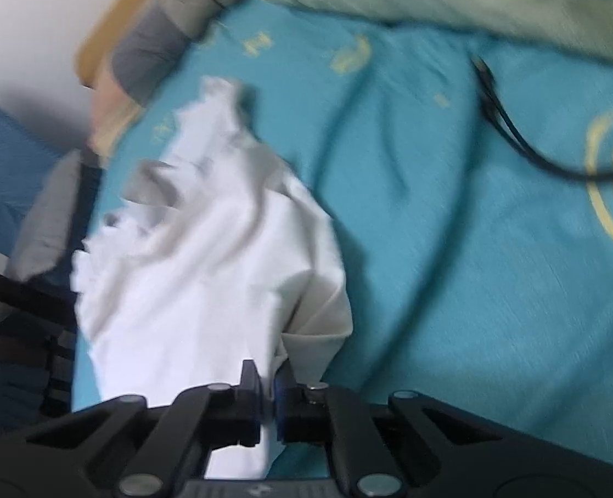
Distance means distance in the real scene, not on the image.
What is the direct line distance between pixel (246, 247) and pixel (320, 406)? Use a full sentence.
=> A straight line from pixel (246, 247) to pixel (320, 406) would be 6.7 in long.
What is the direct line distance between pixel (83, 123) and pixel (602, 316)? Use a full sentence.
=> A straight line from pixel (83, 123) to pixel (602, 316) would be 54.8 in long.
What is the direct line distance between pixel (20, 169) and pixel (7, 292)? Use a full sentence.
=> A straight line from pixel (20, 169) to pixel (7, 292) would be 18.7 in long.
